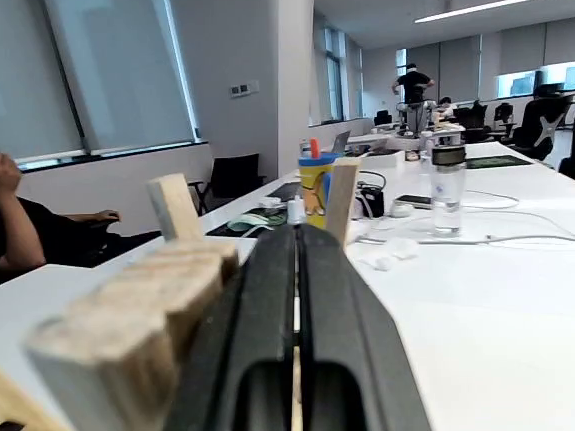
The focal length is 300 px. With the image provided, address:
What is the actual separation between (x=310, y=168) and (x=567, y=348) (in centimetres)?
41.9

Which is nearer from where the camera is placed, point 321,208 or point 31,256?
point 321,208

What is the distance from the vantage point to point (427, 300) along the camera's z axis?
1.427 ft

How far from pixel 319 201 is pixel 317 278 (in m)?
0.501

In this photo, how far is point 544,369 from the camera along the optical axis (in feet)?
0.974

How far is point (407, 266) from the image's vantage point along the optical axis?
21.22 inches

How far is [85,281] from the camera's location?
0.655 meters

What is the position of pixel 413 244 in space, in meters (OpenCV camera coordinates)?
(0.248, 0.057, 0.596)

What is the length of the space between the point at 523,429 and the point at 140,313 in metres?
0.325

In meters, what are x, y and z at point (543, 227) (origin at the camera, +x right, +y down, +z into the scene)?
(0.522, 0.025, 0.617)

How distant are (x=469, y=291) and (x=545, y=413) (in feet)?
0.672

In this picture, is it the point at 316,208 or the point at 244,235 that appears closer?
the point at 316,208

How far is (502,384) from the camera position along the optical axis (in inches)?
11.29

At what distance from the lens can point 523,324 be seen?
0.362 metres

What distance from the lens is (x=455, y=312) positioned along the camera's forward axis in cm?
40.1

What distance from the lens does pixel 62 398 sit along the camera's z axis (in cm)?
6.6

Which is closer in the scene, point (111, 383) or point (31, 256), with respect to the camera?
point (111, 383)

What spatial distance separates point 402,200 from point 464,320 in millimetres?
559

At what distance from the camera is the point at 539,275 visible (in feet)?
1.510

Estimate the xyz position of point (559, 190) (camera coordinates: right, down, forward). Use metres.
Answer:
(0.751, -0.069, 0.837)

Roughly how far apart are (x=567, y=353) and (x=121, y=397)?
425mm

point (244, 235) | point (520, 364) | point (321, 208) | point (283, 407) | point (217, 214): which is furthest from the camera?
point (217, 214)

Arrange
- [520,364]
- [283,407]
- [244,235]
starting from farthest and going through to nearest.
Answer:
[244,235] > [520,364] > [283,407]
